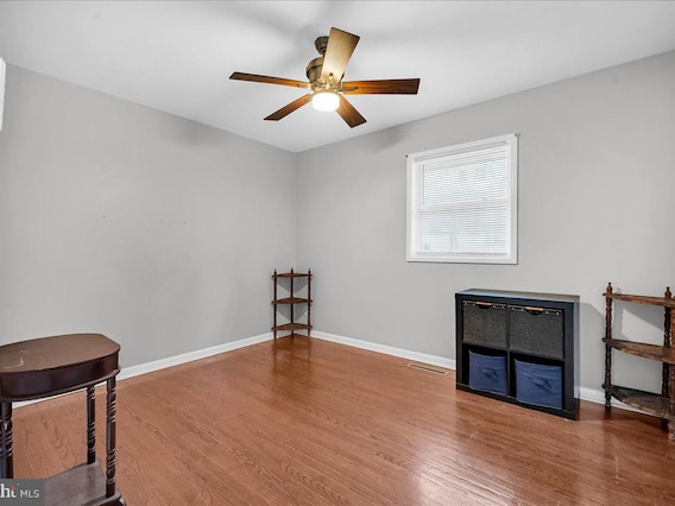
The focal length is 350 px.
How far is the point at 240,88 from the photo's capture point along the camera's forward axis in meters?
3.13

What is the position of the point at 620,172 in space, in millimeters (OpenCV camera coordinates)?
(2213, -626, 2727)

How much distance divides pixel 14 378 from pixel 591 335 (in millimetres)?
3610

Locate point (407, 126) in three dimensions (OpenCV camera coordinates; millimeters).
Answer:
(788, -1432, 3989)

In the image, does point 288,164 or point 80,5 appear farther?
point 288,164

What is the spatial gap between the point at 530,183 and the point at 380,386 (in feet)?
7.47

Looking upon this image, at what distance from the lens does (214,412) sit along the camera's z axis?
2681mm

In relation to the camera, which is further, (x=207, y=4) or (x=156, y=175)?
(x=156, y=175)

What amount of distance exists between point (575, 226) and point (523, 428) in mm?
1677

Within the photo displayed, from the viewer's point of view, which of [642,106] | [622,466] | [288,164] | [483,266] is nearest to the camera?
[622,466]

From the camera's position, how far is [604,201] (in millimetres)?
2799

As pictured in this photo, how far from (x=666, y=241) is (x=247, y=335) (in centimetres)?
418

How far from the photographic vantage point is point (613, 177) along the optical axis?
2753mm

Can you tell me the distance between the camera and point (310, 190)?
4998 mm

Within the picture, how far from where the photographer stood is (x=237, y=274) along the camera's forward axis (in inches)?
172

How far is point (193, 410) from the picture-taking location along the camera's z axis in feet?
8.93

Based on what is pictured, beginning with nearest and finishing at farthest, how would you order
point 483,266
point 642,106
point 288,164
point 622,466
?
point 622,466
point 642,106
point 483,266
point 288,164

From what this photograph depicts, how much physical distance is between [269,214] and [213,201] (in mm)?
834

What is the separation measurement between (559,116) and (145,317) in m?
4.24

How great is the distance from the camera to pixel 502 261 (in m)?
3.31

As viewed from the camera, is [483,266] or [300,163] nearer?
[483,266]

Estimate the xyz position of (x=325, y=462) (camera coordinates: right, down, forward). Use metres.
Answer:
(-0.07, 1.22, 2.05)

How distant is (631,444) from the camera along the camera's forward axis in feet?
7.22
